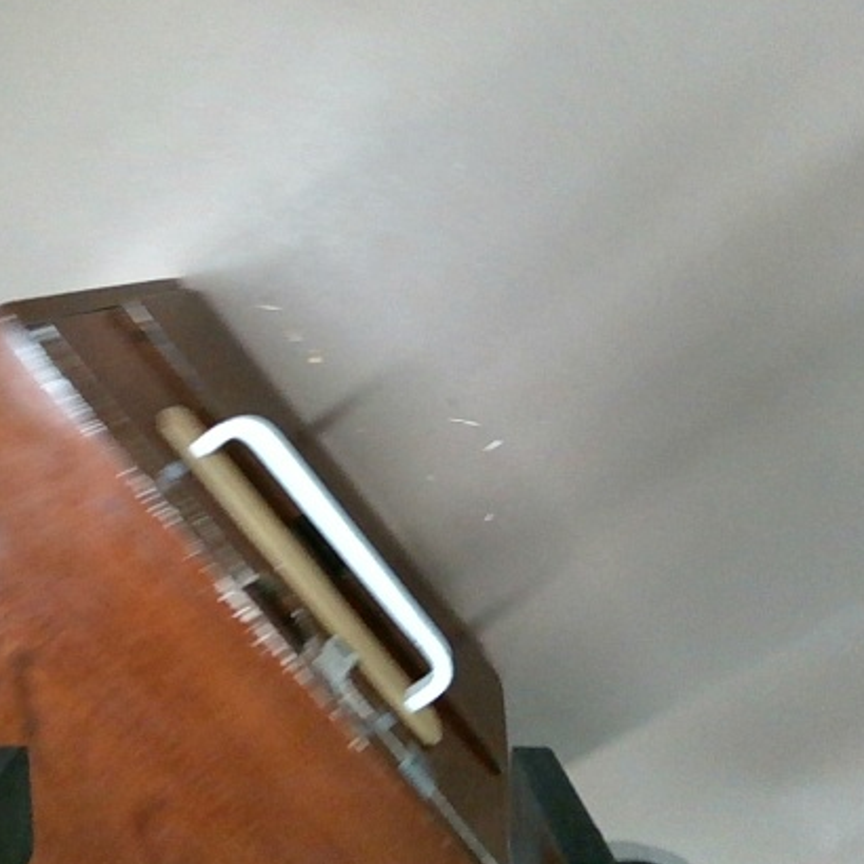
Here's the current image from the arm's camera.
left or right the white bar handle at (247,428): left
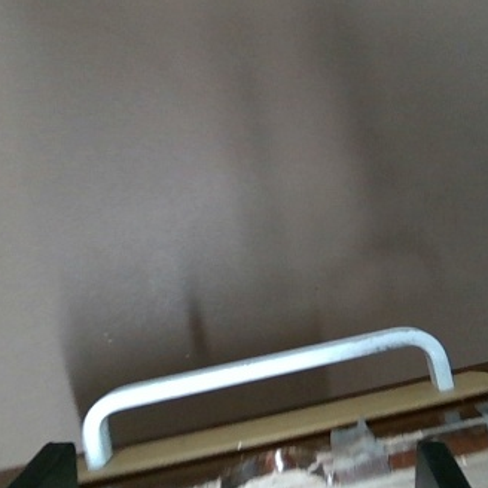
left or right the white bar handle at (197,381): left
